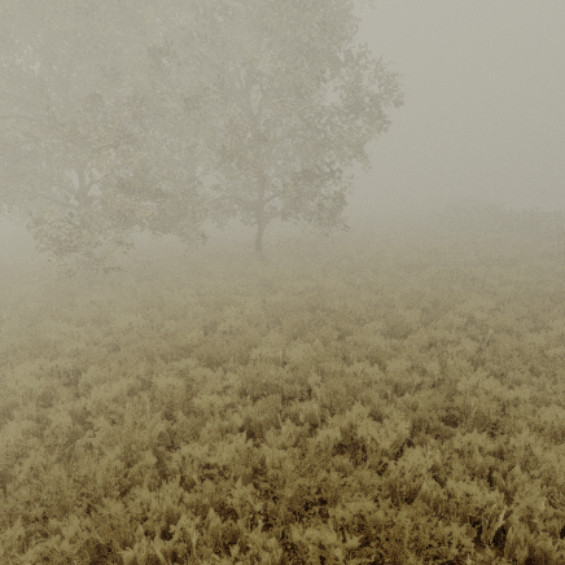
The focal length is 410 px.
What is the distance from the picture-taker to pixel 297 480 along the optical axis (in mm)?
4672

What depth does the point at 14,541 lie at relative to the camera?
4.07 metres

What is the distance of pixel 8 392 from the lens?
7.33 m

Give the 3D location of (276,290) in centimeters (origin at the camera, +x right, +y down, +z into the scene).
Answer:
(-18, 35, 1424)

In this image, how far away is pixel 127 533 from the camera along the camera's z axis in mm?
4200

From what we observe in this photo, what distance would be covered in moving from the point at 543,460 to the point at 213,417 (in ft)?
15.2

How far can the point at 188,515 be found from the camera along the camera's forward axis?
441 cm

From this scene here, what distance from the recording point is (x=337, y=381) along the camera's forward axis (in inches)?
273

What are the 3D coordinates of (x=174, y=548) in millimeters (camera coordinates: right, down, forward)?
(-1121, 2781, 4152)

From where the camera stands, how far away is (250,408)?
6552 millimetres

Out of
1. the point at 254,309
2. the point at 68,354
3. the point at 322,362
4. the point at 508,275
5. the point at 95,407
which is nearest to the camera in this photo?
the point at 95,407

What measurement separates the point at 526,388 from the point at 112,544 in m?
6.81

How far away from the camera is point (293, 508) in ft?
15.7

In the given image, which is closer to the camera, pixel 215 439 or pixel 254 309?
pixel 215 439

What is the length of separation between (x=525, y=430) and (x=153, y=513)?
4.82m

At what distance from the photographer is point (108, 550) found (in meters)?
4.38

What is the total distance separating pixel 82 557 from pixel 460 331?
9340 millimetres

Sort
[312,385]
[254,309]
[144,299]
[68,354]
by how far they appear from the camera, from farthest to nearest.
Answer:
1. [144,299]
2. [254,309]
3. [68,354]
4. [312,385]

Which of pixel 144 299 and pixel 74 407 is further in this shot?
pixel 144 299

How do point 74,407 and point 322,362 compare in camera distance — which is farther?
point 322,362

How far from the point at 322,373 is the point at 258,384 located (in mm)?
1404

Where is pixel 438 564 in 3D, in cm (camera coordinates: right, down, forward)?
(164, 296, 411)
